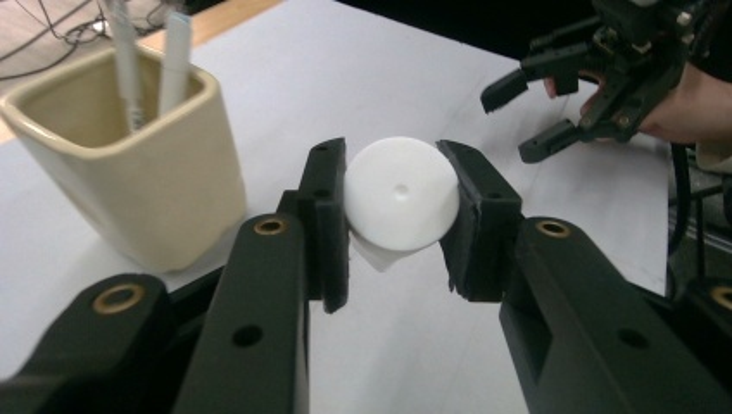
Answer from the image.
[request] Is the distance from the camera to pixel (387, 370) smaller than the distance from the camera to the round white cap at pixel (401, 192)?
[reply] no
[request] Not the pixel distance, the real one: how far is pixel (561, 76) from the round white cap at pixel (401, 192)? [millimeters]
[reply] Around 285mm.
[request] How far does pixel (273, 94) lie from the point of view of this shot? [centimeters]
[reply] It's about 38cm away.
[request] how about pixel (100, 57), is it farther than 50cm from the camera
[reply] no
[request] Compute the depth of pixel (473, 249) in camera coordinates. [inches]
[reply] Roughly 3in from the viewpoint.
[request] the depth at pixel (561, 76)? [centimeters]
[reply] 31cm or so.
